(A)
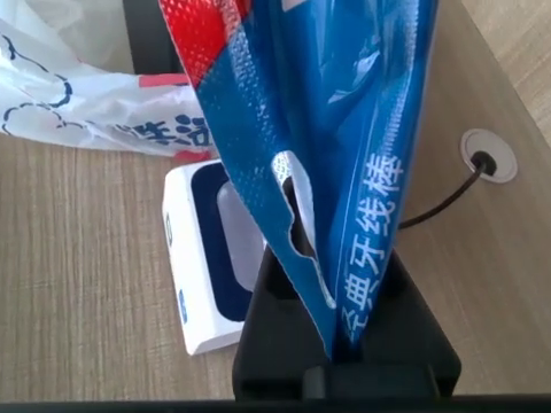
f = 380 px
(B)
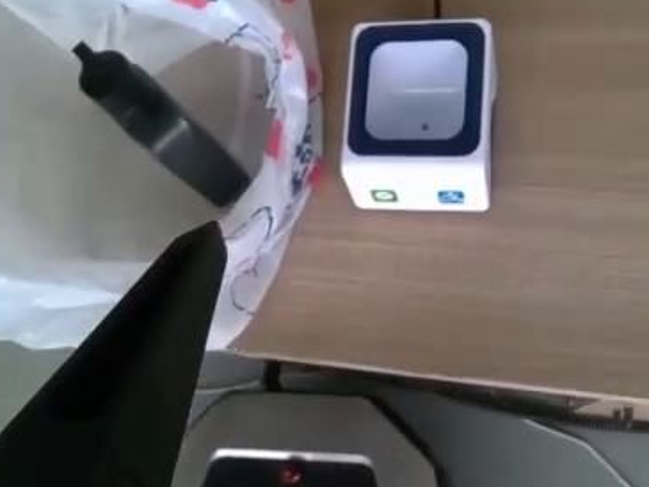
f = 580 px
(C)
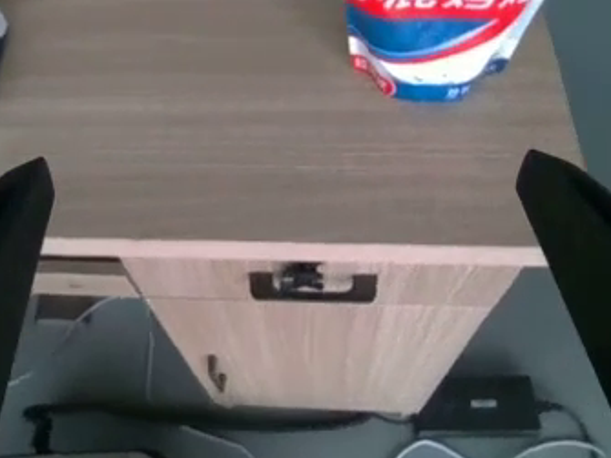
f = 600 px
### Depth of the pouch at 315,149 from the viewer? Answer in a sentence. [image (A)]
Measured from the camera, the pouch at 315,149 is 6.3 cm away.

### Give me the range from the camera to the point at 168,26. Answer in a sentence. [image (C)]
The camera is separated from the point at 168,26 by 53.2 cm.

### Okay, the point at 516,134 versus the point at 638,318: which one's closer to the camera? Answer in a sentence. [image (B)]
Comparing how far the point at 516,134 and the point at 638,318 are from the camera, the nearer is the point at 638,318.

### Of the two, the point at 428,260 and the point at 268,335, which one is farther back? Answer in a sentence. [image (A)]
Of the point at 428,260 and the point at 268,335, the camera is farther from the point at 428,260.

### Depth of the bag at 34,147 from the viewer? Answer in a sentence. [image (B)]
The bag at 34,147 appears at a camera distance of 47.7 cm.

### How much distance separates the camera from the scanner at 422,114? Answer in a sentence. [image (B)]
The camera sees the scanner at 422,114 at a depth of 36.6 cm.

